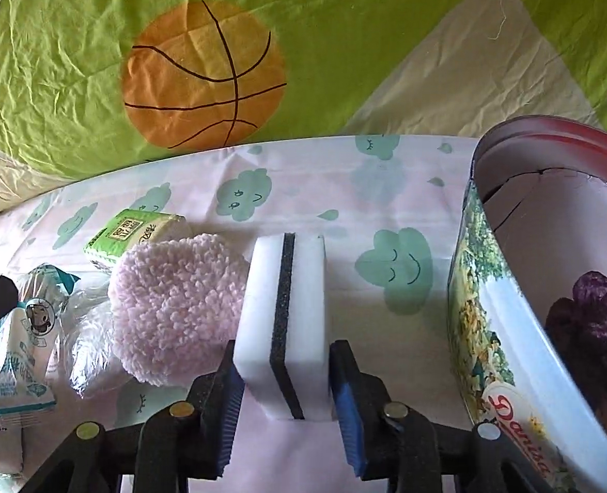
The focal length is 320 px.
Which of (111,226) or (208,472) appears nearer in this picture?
(208,472)

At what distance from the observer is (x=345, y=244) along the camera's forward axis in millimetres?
189

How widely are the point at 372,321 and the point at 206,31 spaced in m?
0.231

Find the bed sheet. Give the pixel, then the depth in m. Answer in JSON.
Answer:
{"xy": [385, 160], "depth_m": 0.254}

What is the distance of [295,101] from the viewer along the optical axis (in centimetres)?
25.7

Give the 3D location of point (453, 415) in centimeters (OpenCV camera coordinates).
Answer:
(6.5, 7.0, 10.9)

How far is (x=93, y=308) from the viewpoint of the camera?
151 millimetres

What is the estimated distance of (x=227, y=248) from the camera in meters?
0.150

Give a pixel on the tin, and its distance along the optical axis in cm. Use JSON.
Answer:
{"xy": [478, 325], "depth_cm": 9.9}

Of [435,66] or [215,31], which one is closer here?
[215,31]

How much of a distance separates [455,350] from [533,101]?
280mm

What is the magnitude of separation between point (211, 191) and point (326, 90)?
131 mm

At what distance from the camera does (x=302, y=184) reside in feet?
0.797

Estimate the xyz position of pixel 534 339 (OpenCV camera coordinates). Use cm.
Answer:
(6.1, 2.3, 6.4)

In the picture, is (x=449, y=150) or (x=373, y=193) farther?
(x=449, y=150)

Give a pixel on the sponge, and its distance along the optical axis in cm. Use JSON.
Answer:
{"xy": [285, 315], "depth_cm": 9.3}

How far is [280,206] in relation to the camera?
0.743 feet

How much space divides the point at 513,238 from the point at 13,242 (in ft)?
1.617

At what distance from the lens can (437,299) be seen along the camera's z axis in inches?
6.02

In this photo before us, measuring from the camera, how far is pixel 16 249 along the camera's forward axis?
25.3cm
